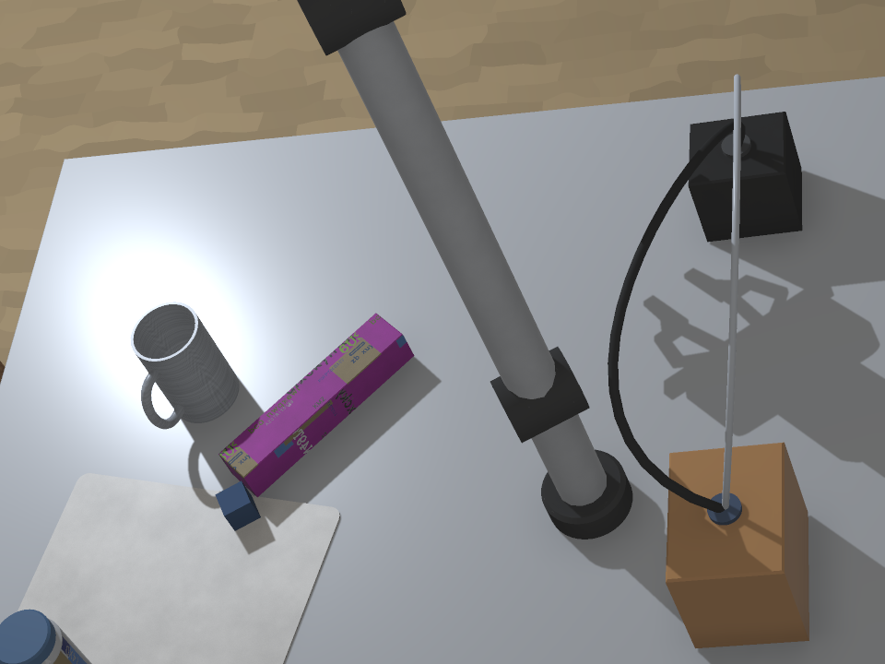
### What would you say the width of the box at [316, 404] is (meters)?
The box at [316, 404]: about 0.06 meters.

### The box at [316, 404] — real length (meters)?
It comes to about 0.21 meters.

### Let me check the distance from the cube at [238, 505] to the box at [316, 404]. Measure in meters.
Estimated: 0.12 meters.

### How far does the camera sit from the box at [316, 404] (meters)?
Approximately 2.21 meters.

